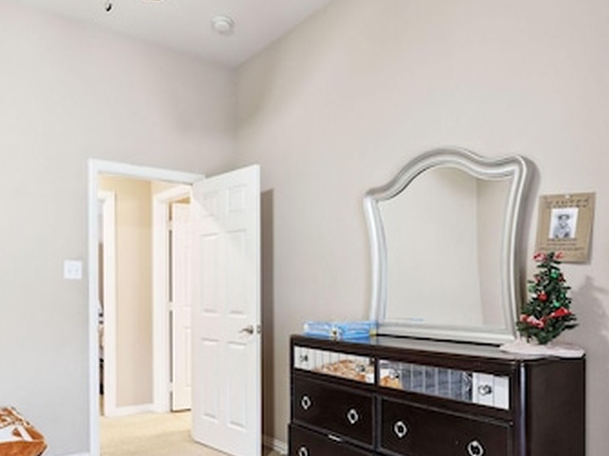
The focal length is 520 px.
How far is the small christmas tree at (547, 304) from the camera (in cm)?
201.4
